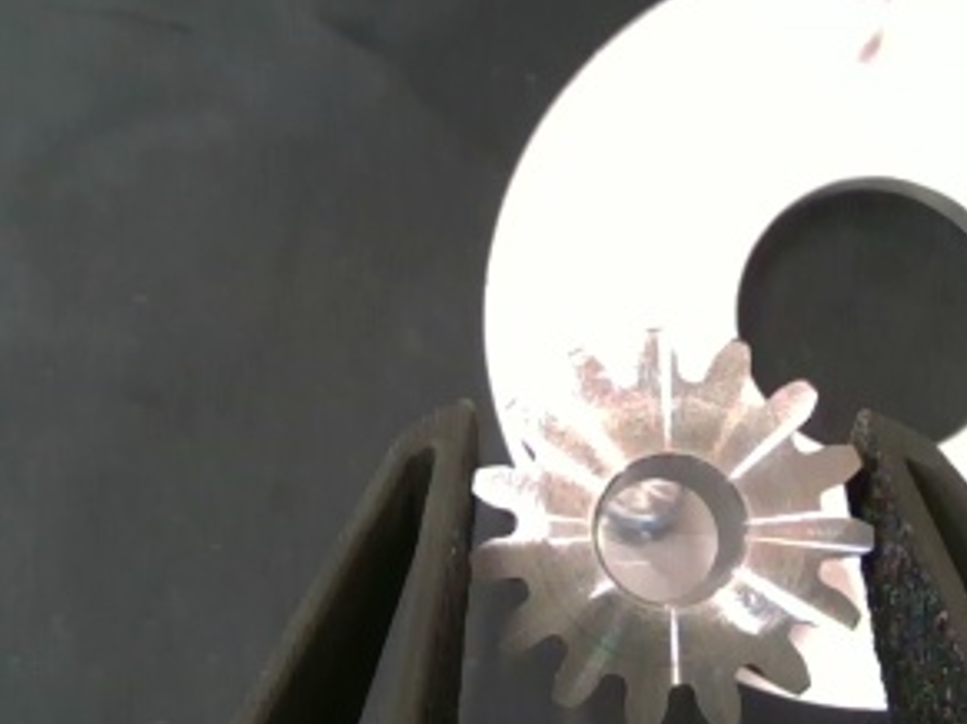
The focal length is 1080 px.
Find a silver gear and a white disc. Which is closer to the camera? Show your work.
Silver gear: pixel (672, 546), depth ≈ 11.1 cm
White disc: pixel (789, 84), depth ≈ 18.8 cm
Depths: 11.1 < 18.8
Closer to the camera: silver gear
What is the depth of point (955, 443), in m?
0.181
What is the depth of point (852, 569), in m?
0.120
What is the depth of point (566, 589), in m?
0.110
